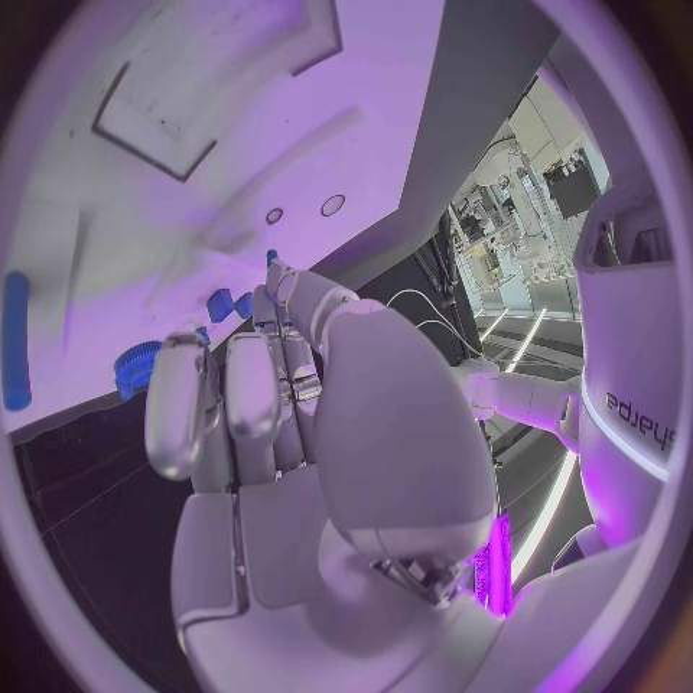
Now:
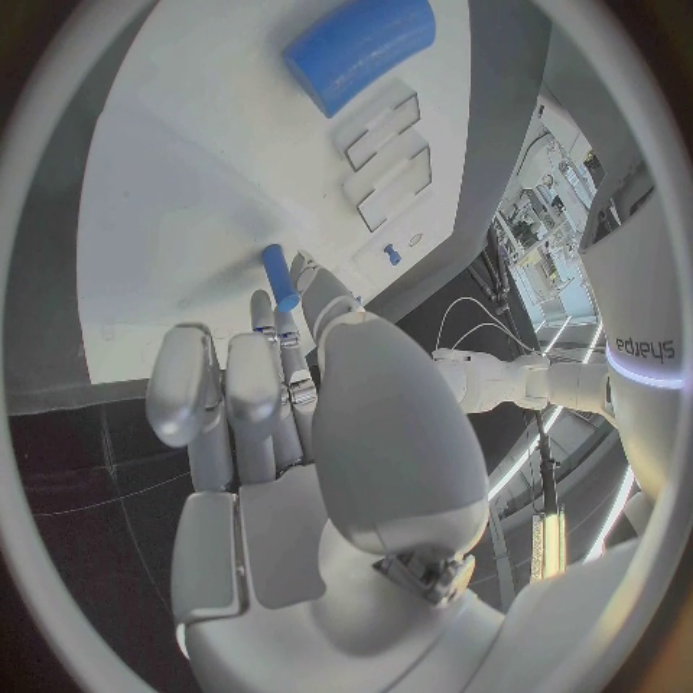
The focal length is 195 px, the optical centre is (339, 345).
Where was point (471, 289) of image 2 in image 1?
[416, 276]
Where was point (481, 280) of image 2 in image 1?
[427, 269]
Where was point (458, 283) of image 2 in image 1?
[402, 268]
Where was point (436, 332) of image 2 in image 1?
hidden
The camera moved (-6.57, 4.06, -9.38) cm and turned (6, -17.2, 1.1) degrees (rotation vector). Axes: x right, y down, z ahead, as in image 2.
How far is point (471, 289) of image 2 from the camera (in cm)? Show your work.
Match in image 1: (416, 276)
Lens distortion: too large to triangulate
Estimated depth ~ 64.2 cm
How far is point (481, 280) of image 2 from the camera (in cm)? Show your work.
Match in image 1: (427, 269)
Lens distortion: too large to triangulate
Estimated depth ~ 62.0 cm
